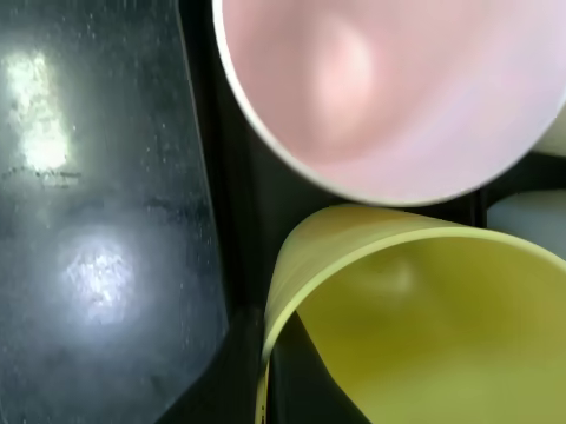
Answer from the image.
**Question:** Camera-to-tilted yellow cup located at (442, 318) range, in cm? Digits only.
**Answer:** 14

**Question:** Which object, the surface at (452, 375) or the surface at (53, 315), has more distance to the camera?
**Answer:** surface at (53, 315)

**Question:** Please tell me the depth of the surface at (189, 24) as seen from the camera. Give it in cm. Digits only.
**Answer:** 15

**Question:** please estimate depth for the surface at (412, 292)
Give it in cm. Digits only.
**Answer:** 16

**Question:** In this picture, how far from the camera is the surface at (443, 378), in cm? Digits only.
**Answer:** 13

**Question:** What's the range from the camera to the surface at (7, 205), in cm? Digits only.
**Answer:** 14

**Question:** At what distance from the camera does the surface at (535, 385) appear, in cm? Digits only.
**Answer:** 11

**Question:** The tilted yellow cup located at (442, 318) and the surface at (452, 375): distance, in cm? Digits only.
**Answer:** 2

